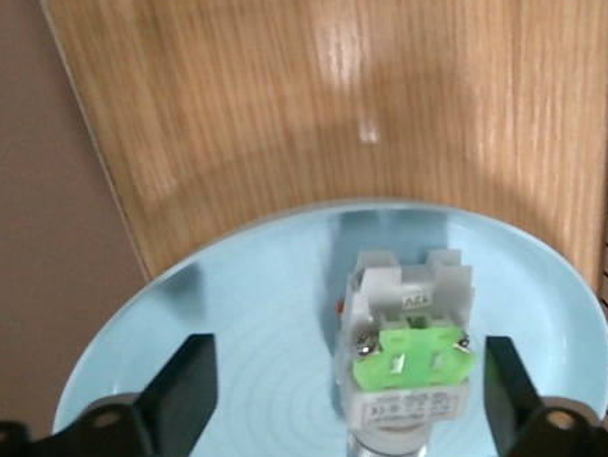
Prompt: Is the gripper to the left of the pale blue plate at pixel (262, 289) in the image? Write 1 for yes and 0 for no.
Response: 0

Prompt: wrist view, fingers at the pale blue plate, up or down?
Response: It has to go up to point at the pale blue plate.

